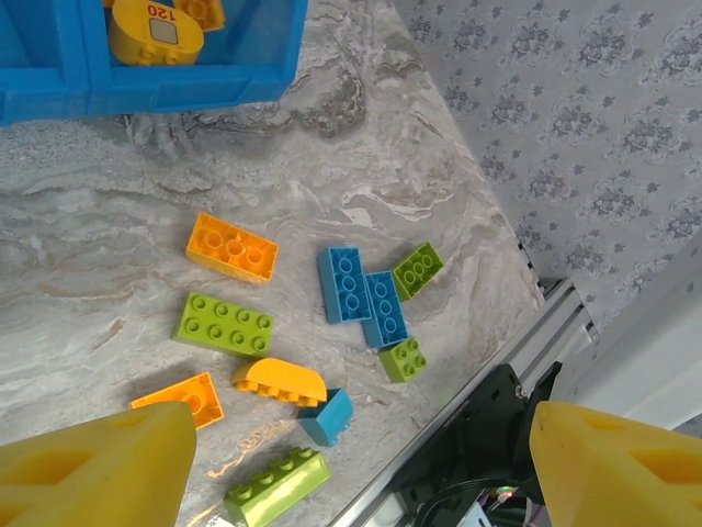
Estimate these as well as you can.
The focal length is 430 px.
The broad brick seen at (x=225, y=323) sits 22.6 centimeters from the gripper's fingertips.
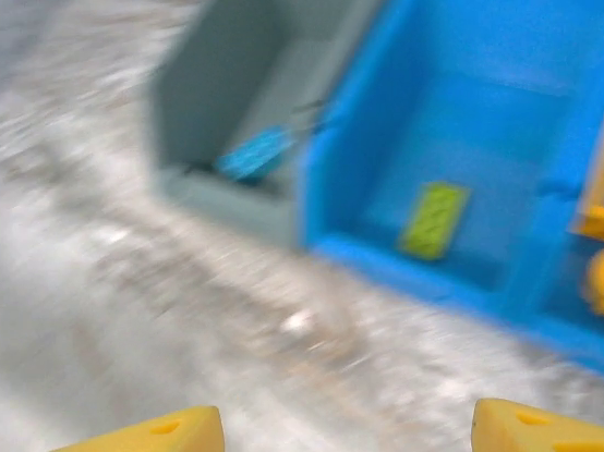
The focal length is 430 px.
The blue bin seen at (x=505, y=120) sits 35.1 centimeters from the gripper's fingertips.
